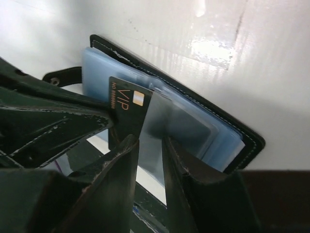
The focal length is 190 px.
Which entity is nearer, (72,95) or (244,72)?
(244,72)

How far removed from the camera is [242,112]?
0.112 meters

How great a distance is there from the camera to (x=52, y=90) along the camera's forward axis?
0.154m

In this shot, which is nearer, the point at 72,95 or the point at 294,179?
the point at 294,179

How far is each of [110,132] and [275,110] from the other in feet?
0.451

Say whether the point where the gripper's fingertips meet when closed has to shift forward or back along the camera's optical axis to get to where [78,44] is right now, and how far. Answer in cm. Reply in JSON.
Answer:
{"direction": "forward", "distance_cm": 4.4}

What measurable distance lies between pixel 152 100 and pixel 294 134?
0.289 feet

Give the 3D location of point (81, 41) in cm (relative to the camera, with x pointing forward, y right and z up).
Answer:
(18.7, -7.2, 7.2)

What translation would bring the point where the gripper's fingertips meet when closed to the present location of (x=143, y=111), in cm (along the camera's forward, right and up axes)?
(0.1, -0.6, 2.2)

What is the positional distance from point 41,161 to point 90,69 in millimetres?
89

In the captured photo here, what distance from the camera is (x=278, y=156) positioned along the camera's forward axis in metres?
0.108

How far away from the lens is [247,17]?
0.297 feet

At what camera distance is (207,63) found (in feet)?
0.372

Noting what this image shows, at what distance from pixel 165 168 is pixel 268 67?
8.9 cm

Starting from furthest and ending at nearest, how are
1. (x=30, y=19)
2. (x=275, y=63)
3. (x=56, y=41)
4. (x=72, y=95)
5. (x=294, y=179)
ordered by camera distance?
(x=30, y=19) → (x=56, y=41) → (x=72, y=95) → (x=275, y=63) → (x=294, y=179)

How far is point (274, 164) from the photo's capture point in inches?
4.39

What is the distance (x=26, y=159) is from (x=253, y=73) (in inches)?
6.84

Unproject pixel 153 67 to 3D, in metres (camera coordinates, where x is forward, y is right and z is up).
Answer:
(0.141, 0.000, 0.035)

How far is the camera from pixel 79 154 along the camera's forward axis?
0.331m

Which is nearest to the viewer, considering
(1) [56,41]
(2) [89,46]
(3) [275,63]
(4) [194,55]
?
(3) [275,63]

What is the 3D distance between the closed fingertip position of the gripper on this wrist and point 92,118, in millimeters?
52

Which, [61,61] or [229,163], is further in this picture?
[61,61]

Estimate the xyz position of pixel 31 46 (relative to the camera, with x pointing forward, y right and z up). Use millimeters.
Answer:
(274, -178, 101)

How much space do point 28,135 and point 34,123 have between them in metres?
0.012

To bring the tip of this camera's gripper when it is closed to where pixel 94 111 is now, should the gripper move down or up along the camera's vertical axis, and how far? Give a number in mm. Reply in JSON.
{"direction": "up", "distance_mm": 22}

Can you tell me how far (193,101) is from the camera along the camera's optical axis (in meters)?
0.126

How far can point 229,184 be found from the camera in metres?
0.033
